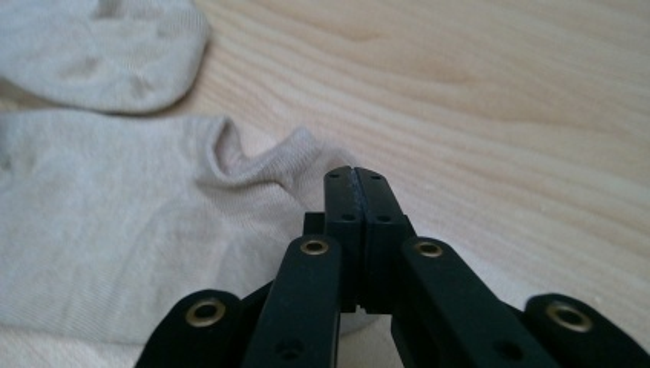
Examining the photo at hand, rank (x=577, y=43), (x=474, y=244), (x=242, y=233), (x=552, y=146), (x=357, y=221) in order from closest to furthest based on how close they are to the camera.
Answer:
(x=357, y=221) < (x=242, y=233) < (x=474, y=244) < (x=552, y=146) < (x=577, y=43)

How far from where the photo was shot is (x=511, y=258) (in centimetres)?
11.5

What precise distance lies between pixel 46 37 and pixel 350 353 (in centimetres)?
19.4

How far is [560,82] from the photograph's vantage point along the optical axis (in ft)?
0.52

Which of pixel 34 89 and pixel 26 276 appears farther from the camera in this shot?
pixel 34 89

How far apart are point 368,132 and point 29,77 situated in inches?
5.83

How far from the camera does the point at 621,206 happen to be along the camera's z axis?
4.98 inches

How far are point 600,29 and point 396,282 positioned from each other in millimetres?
200

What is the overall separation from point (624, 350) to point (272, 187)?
0.271ft

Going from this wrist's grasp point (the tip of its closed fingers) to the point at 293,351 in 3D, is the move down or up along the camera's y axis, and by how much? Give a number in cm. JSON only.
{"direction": "down", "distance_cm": 1.7}

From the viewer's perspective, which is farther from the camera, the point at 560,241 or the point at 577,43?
the point at 577,43

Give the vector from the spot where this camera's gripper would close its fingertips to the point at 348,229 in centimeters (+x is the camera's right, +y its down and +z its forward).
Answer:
(-0.3, 0.4, -3.9)

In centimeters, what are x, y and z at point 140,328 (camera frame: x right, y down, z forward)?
(-4.6, 3.7, 8.3)

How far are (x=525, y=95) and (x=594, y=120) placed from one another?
31 millimetres

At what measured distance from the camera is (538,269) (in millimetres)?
113

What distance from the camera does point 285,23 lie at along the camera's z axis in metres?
0.17

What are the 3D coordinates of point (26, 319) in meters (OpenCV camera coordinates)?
(-0.088, 0.040, 0.098)

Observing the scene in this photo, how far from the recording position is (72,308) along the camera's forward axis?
0.317 ft

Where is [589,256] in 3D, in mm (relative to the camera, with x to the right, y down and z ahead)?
(93, 26, 116)

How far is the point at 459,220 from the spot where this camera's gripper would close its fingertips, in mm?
41

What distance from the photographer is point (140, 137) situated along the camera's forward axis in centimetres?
11.4

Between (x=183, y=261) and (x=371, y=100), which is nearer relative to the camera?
(x=183, y=261)

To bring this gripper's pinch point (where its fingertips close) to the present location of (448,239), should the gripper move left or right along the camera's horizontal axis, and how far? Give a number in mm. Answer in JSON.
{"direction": "right", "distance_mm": 35}

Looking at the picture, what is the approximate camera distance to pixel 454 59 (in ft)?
0.54

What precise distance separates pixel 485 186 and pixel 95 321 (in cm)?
13.8

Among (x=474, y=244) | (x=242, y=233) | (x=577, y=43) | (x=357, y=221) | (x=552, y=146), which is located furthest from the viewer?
(x=577, y=43)

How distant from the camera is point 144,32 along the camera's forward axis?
164mm
